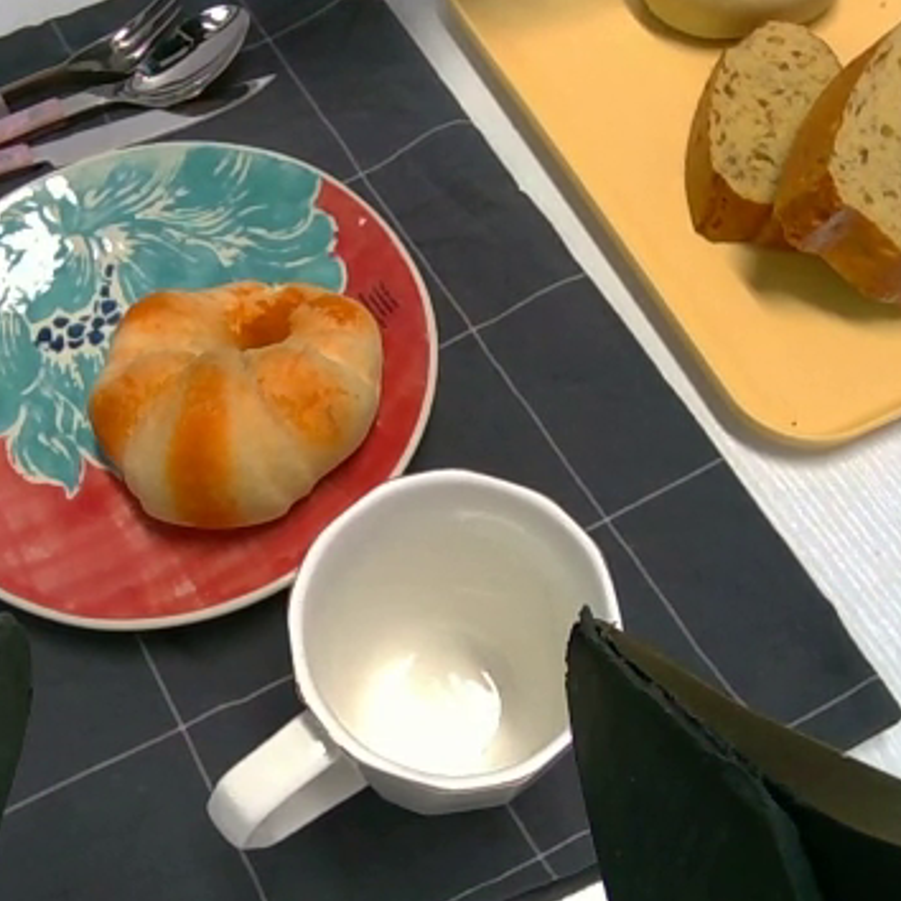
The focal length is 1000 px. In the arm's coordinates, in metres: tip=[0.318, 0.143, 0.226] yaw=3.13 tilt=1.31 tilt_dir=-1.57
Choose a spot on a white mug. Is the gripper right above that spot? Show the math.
White mug: at (441, 645)
Spot straight below the gripper: (341, 793)
Error right in the picture: about 0.030 m
Error up in the picture: about 0.054 m
Picture right, in the arm's axes = (cos(yaw), sin(yaw)) = (cos(3.13), sin(3.13)) = (-1.000, 0.012)
Picture up, in the arm's axes = (-sin(yaw), cos(yaw)) = (-0.012, -1.000)
Move = error right * picture right + error up * picture up = 0.030 * (-1.000, 0.012) + 0.054 * (-0.012, -1.000) = (-0.031, -0.054) m
Target = tip + move = (0.318, 0.143) + (-0.031, -0.054) = (0.287, 0.089) m
Distance to move = sqrt((-0.031)^2 + (-0.054)^2) = 0.062 m
Lined up (within 0.02 m)? 0.062 >= 0.02, so no
